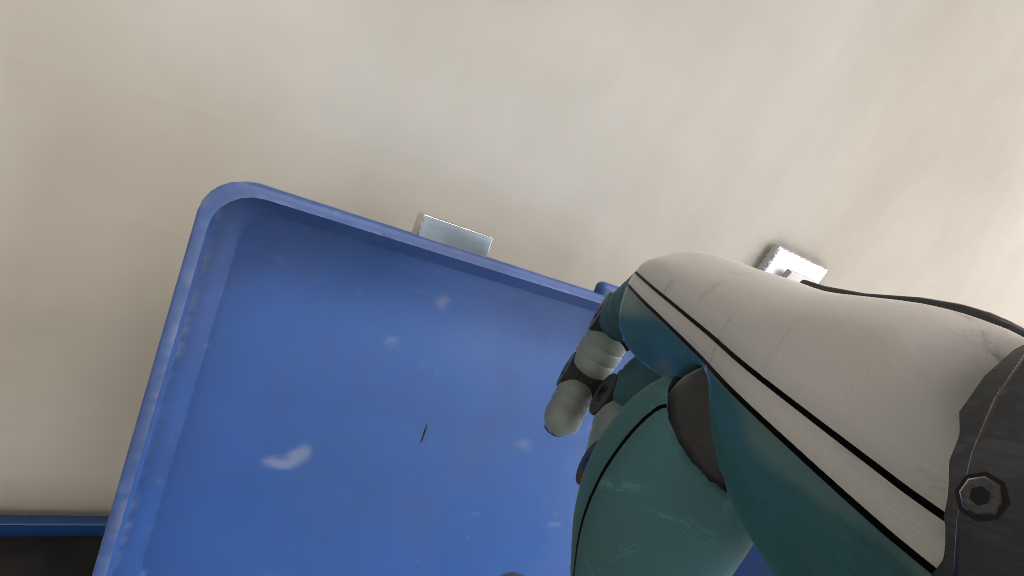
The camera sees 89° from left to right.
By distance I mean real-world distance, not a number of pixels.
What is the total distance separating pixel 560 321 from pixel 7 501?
383mm

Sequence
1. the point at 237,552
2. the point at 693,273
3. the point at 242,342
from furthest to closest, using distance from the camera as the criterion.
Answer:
the point at 237,552 > the point at 242,342 > the point at 693,273

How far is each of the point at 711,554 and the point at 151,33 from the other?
1.031ft

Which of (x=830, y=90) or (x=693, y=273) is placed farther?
(x=830, y=90)

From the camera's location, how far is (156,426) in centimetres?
22.0

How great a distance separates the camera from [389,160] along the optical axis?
0.32 metres

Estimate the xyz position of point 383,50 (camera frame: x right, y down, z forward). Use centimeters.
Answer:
(-7.2, -13.3, 29.1)

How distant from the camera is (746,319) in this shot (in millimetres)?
82

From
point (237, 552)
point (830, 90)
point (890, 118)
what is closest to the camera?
point (237, 552)

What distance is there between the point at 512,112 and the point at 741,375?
291 mm

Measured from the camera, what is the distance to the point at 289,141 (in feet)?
0.97

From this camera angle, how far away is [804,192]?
46.4cm

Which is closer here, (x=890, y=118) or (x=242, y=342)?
(x=242, y=342)

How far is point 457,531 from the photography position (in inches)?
12.00

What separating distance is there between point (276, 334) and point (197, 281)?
0.04m

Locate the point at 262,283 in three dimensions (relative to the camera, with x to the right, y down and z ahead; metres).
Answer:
(-0.109, -0.002, 0.227)

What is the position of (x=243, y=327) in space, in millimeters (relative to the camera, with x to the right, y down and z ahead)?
(-118, 17, 229)

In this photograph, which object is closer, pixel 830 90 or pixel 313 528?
pixel 313 528

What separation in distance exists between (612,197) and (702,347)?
0.32 metres

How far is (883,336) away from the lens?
0.06 m

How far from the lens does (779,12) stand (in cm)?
36.7

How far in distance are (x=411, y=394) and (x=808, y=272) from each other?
1.376 ft

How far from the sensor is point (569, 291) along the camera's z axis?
23.5 centimetres
